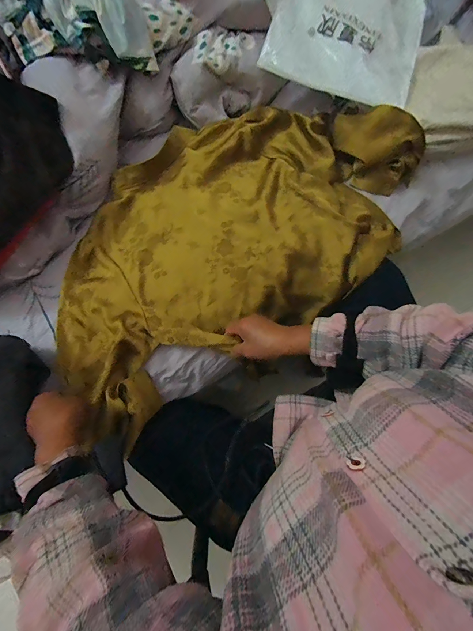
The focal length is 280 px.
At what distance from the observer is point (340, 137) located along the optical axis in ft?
1.819

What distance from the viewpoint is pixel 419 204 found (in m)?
0.610

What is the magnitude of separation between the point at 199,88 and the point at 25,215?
40.5cm

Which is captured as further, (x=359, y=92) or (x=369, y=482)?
(x=359, y=92)

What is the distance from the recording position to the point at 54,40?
474 mm

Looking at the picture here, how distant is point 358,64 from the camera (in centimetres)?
54.6

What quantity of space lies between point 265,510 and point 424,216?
2.179 ft

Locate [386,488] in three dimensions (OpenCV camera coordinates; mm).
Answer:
(108, 124, 203)

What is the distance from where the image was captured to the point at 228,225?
0.562 meters

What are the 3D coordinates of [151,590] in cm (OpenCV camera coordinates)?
(-8.1, 26.4, 27.1)

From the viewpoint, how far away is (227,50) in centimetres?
53.0

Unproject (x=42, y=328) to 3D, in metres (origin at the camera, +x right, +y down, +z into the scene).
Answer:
(-0.359, 0.023, 0.524)

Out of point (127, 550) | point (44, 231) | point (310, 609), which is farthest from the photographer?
point (44, 231)

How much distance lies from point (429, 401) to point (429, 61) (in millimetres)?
693

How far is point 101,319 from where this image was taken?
1.720 feet

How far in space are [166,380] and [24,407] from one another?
0.226m

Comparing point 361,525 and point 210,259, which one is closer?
point 361,525

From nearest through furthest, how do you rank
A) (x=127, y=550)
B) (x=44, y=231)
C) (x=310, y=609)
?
(x=310, y=609), (x=127, y=550), (x=44, y=231)

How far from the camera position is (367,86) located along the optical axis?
0.546m

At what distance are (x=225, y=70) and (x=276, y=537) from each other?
0.722 m

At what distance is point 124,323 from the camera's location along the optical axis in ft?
1.666

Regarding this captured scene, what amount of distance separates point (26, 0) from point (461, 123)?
77.8 centimetres
